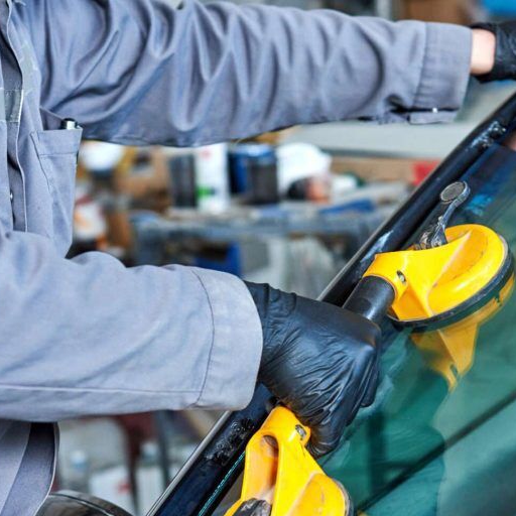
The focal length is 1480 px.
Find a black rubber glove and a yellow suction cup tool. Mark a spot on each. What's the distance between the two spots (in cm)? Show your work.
Black rubber glove: pixel (317, 361), depth ≈ 117.0 cm
Yellow suction cup tool: pixel (280, 457), depth ≈ 115.0 cm
Difference across the image ≈ 7.9 cm
Depth difference = 117.0 − 115.0 = 2.0 cm
Total distance = √(difference across the image² + depth difference²) = √(7.9² + 2.0²) = 8.1 cm
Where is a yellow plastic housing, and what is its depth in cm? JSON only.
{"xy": [291, 514], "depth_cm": 111.8}
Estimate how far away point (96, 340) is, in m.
1.10
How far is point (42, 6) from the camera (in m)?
1.37
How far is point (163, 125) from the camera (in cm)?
148.1
